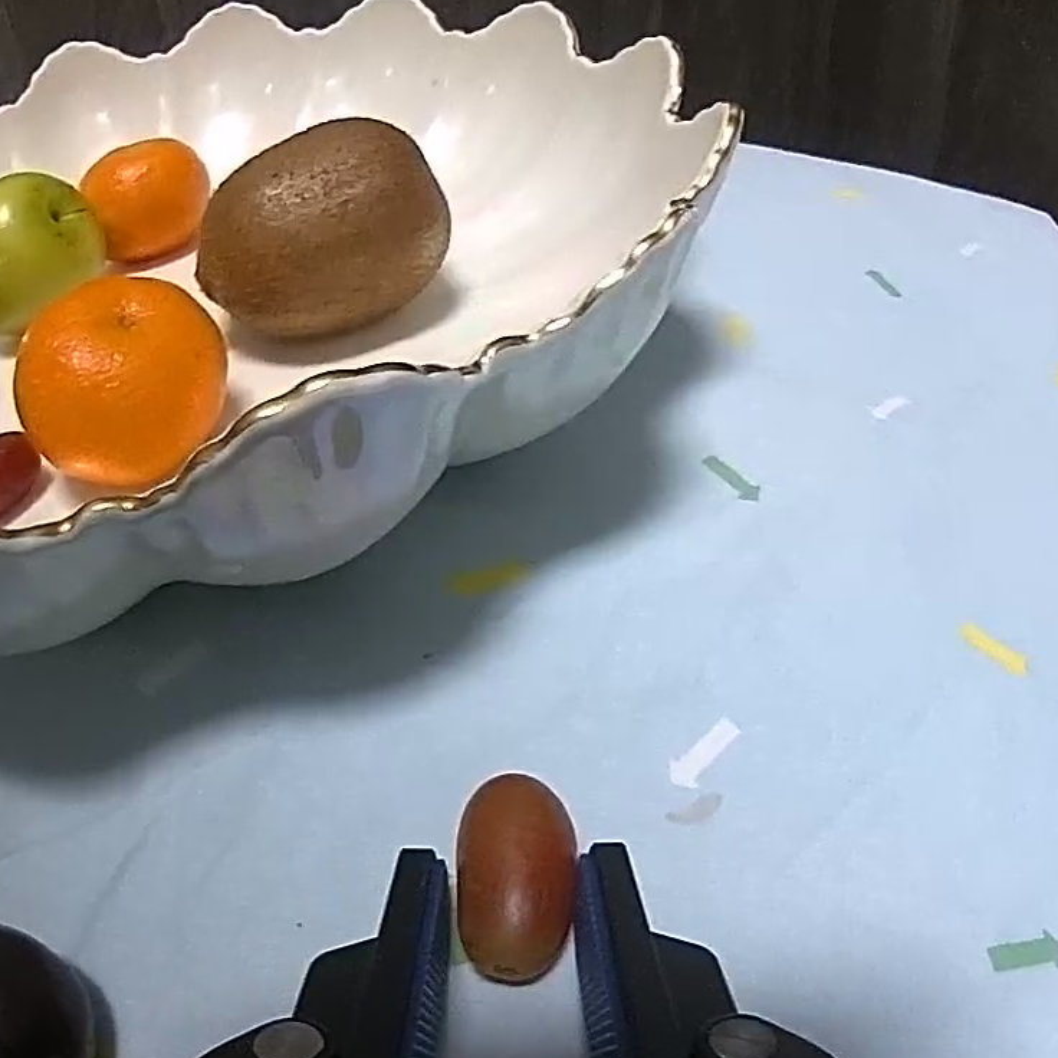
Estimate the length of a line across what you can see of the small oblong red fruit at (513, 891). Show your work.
True size ≈ 3.0 cm
Opposite edges: (505, 985), (525, 773)
Apparent size = √((525 − 505)² + (985 − 773)²) = 213 px
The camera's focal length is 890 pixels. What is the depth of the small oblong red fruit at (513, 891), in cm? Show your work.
Distance from the camera = focal length × true size / apparent size = 890 × 3.0 / 213 = 12.5 cm
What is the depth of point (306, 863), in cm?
13.1
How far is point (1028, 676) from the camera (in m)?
0.145
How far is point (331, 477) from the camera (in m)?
0.110
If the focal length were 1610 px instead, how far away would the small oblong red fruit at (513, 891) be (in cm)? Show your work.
Distance from the camera = focal length × true size / apparent size = 1610 × 3.0 / 213 = 22.7 cm
